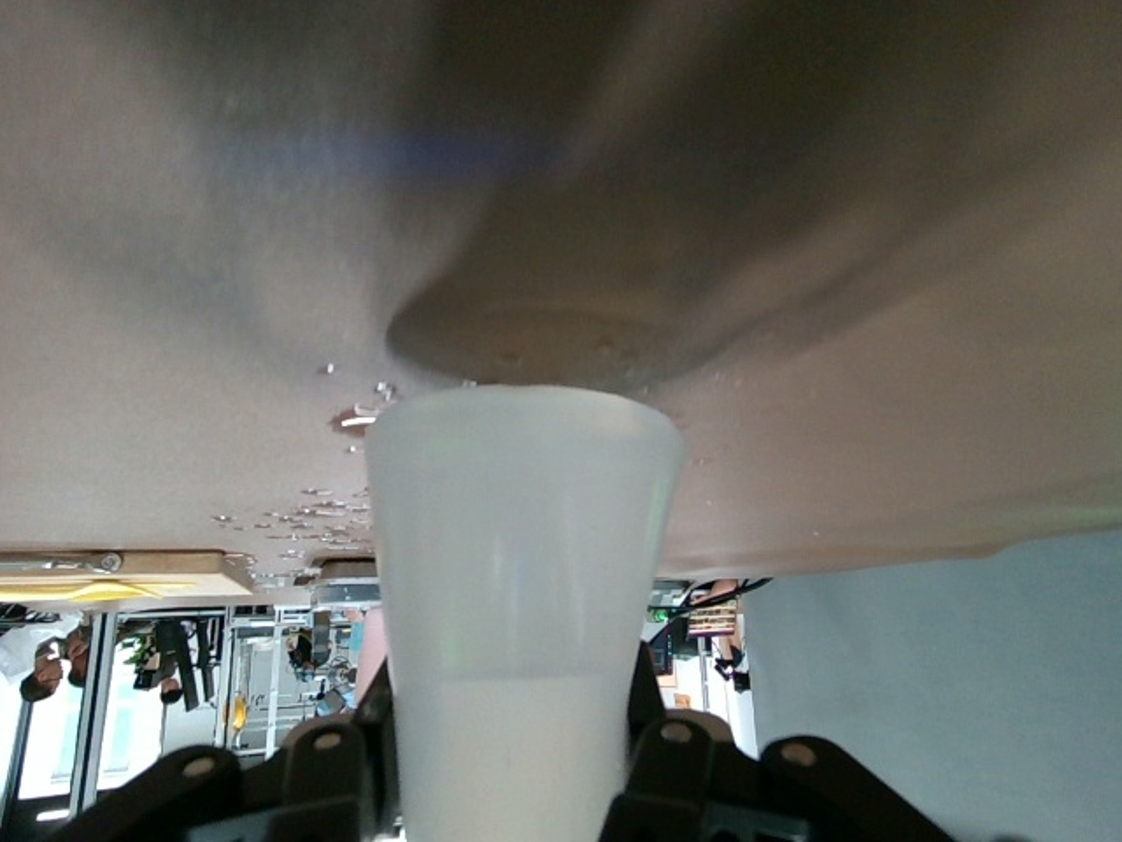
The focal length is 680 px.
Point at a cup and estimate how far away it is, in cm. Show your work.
Position in the image: (519, 499)
Edge pixels: (384, 613), (642, 613)
Apparent size = 642 - 384 = 258 px
Actual size: about 5.2 cm
Depth = focal length * actual size / apparent size = 680 * 5.2 / 258 = 13.7 cm
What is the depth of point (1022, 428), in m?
0.230
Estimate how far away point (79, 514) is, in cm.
32.2
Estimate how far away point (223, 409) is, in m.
0.175
